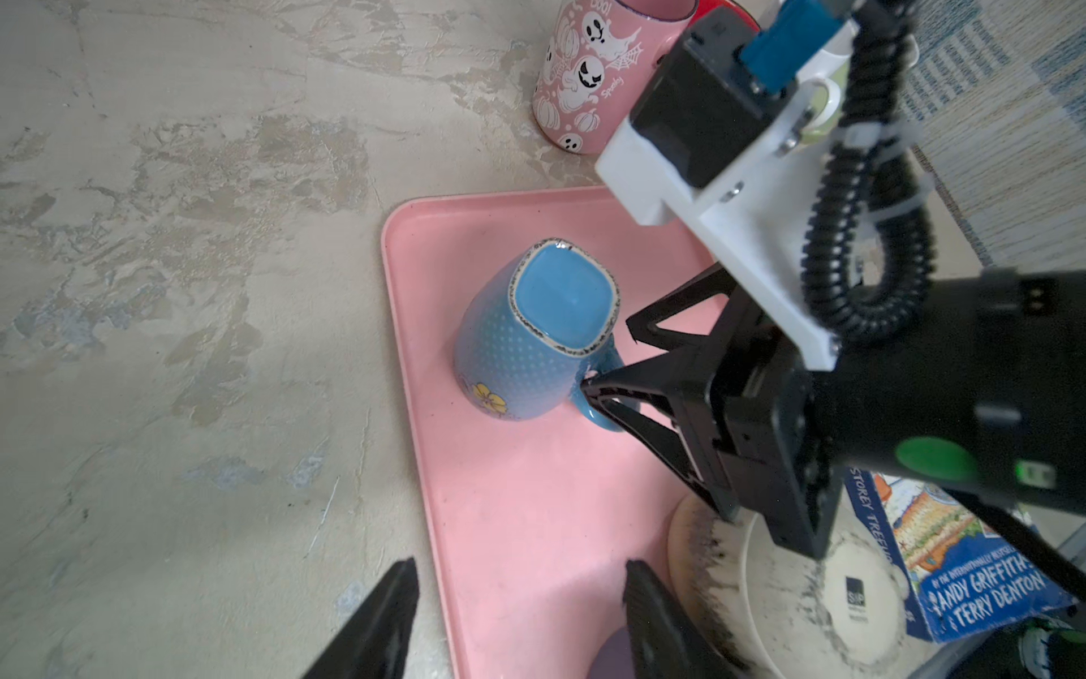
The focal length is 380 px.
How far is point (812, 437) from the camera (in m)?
0.118
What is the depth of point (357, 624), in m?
0.069
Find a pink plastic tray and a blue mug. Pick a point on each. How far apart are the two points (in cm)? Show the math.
Pink plastic tray: pixel (548, 496), depth ≈ 24.3 cm
Blue mug: pixel (533, 338), depth ≈ 16.3 cm
Difference in the image plane ≈ 9.8 cm
Depth difference = 24.3 - 16.3 = 8.0 cm
Straight-line distance = √(difference in the image plane² + depth difference²) = √(9.8² + 8.0²) = 12.7 cm
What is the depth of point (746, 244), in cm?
10.8
